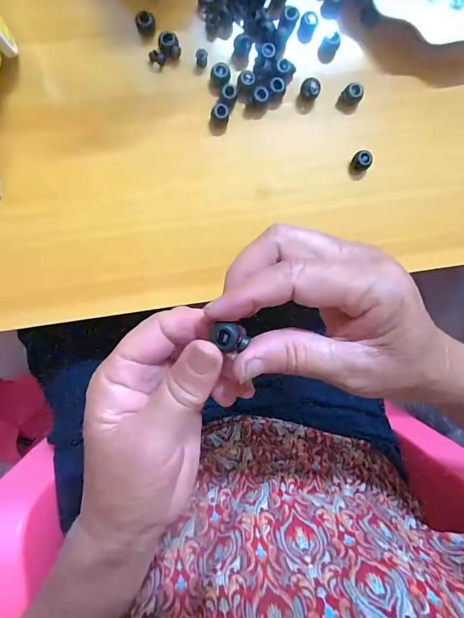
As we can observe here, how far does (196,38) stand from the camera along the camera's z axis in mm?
300

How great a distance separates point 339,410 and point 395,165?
0.238 metres

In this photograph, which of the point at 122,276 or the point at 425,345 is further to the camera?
the point at 122,276

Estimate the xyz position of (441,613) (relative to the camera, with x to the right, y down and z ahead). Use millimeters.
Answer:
(113, 164, 200)

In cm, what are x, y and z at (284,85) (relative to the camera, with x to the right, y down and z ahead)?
(4.2, -18.0, 30.0)

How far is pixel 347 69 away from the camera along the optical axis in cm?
31.5

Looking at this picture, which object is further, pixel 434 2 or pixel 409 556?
pixel 434 2

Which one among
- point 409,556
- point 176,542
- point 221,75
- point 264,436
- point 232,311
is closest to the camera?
point 232,311

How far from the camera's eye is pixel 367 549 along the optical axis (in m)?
0.240

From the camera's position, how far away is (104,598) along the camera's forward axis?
0.689 ft

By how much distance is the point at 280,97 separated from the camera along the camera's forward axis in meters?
0.306

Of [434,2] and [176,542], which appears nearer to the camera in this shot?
[176,542]

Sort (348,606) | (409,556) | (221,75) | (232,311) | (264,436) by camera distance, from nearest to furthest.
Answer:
(232,311), (348,606), (409,556), (221,75), (264,436)

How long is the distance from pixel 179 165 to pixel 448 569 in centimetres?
35.7

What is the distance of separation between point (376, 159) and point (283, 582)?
1.066 ft

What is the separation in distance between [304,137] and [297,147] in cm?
1.1

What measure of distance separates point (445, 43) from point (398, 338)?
0.913 feet

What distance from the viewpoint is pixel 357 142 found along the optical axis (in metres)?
0.320

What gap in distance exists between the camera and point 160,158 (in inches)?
12.41

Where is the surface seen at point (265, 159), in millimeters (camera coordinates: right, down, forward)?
(28, -125, 311)

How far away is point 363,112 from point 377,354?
24.2cm

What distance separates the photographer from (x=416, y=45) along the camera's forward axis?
0.307m

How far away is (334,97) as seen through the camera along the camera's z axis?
31.5cm
